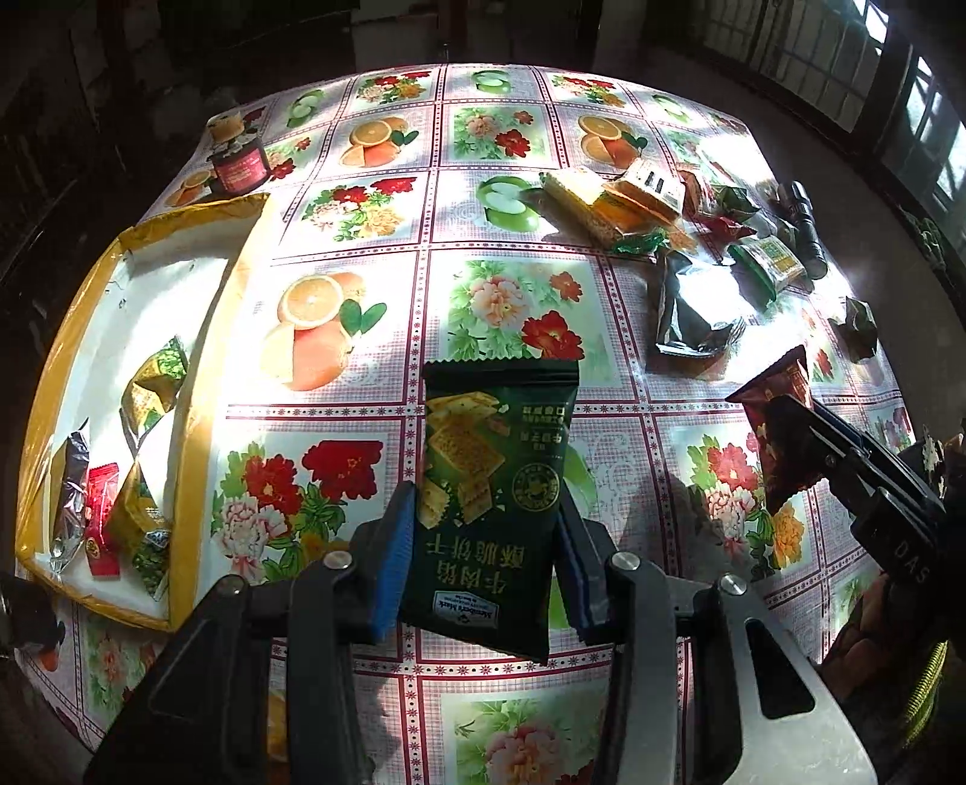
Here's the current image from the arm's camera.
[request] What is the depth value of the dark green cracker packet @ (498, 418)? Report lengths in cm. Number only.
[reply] 11.3
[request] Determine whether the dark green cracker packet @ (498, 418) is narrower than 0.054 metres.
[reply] yes
